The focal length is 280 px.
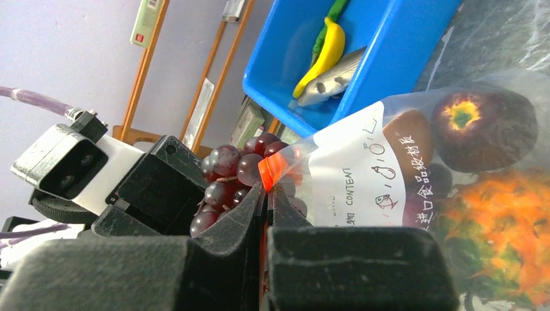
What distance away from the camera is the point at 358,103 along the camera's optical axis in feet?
1.034

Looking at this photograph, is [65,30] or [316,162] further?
[65,30]

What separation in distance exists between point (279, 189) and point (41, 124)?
723mm

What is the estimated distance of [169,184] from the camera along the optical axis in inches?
8.95

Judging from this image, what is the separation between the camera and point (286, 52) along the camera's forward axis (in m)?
0.556

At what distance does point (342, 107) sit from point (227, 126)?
48.2cm

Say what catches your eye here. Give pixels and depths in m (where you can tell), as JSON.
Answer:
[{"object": "grey fish", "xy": [334, 74], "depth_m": 0.463}, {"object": "clear zip-top bag", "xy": [415, 162]}, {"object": "yellow banana", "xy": [322, 55], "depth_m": 0.505}, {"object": "orange pineapple", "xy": [499, 214]}]

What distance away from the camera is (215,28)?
26.78 inches

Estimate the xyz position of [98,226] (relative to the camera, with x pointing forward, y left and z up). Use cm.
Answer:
(19.5, 12.7, -5.1)

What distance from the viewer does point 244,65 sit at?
0.682 m

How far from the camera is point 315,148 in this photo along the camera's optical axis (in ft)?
0.474

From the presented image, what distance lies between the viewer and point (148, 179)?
220 mm

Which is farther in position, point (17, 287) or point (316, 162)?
point (316, 162)

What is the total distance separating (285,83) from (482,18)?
33.7 centimetres

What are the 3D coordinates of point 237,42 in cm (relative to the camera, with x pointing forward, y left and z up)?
(54.7, 8.4, 21.8)

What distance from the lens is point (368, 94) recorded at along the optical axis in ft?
1.048

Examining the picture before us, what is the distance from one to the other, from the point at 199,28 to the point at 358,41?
0.387 meters

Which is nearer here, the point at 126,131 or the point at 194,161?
the point at 194,161
